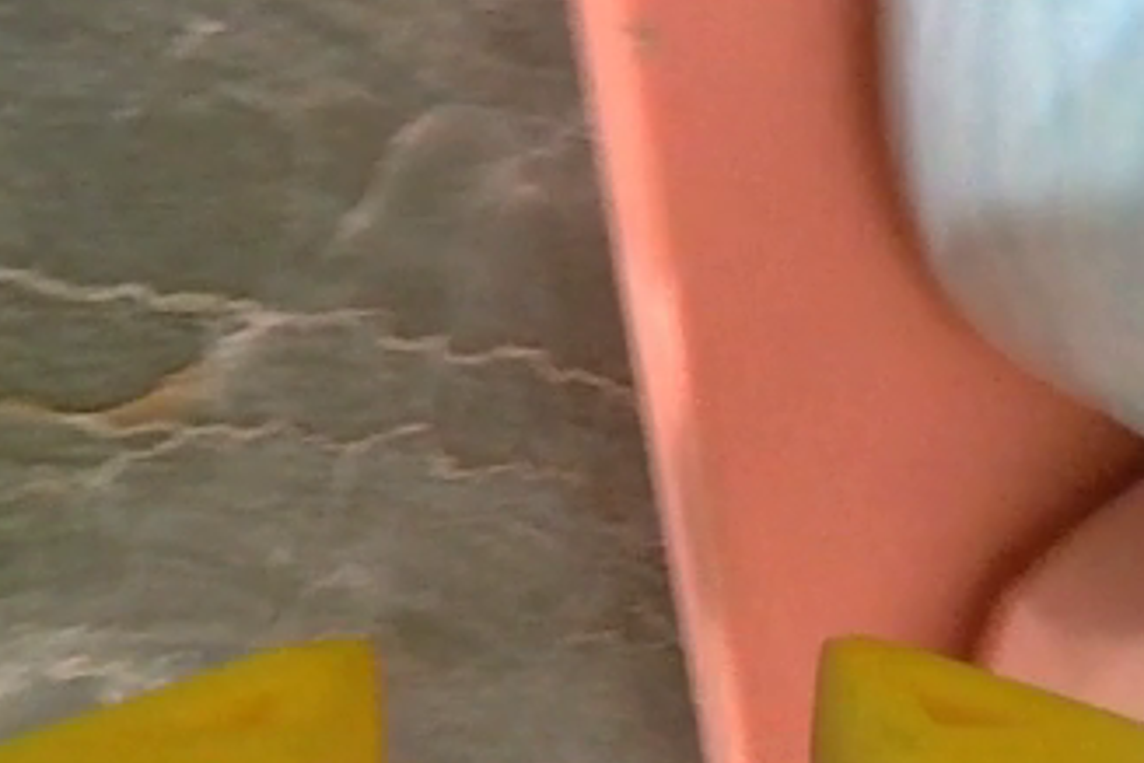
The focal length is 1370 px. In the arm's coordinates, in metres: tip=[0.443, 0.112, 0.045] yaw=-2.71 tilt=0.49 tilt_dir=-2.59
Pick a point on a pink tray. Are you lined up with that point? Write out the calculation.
Pink tray: pixel (708, 61)
Going straight down, the gripper lands at: (453, 497)
Offset right in the picture ≈ 0.019 m
Offset up in the picture ≈ 0.037 m
Picture right, in the arm's axes = (cos(yaw), sin(yaw)) = (cos(-2.71), sin(-2.71)) = (-0.908, -0.418)
Picture up, in the arm's axes = (-sin(yaw), cos(yaw)) = (0.418, -0.908)
Move = offset right * picture right + offset up * picture up = 0.019 * (-0.908, -0.418) + 0.037 * (0.418, -0.908) = (-0.002, -0.042) m
Target = tip + move = (0.443, 0.112) + (-0.002, -0.042) = (0.441, 0.070) m
Length of the move = sqrt((-0.002)^2 + (-0.042)^2) = 0.042 m
Lined up (within 0.02 m)? 0.042 >= 0.02, so no
